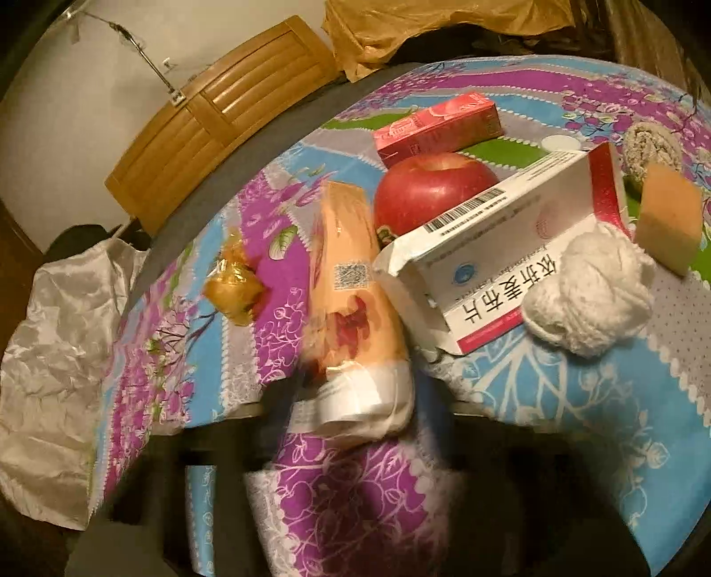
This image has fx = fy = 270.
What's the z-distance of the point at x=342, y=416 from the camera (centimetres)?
8.6cm
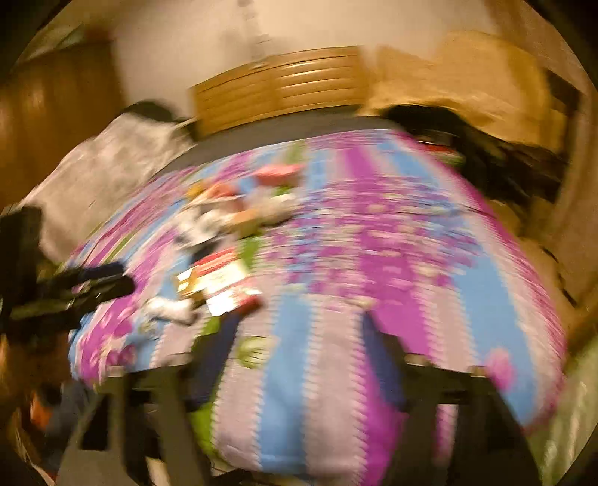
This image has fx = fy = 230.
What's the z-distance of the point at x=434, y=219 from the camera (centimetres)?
30.9cm
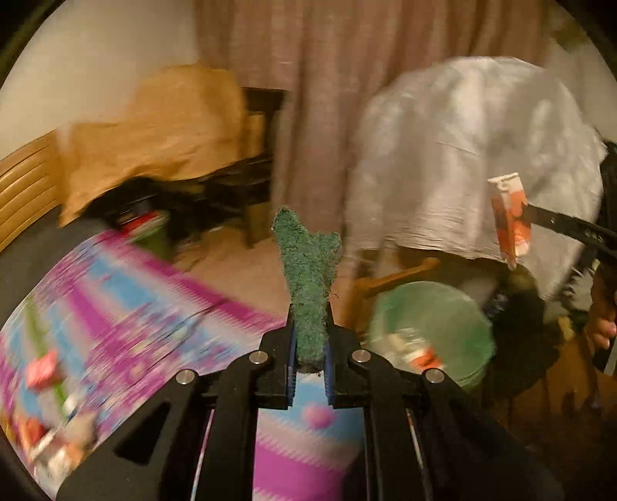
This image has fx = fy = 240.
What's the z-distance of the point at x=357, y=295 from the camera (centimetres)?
46.8cm
